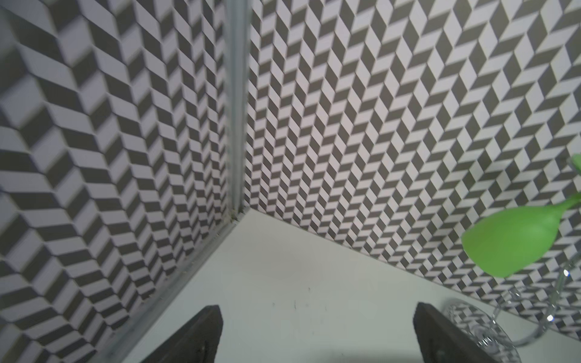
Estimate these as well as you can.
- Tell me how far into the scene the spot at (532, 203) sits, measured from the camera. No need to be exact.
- It's 38 centimeters away.
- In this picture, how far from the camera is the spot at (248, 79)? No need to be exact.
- Looks like 39 centimeters.
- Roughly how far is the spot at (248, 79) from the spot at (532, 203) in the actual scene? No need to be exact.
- It's about 58 centimeters.
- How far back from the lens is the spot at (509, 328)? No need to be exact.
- Around 46 centimeters.
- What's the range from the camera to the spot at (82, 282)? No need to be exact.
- Its depth is about 25 centimeters.
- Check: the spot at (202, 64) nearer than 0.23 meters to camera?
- No.
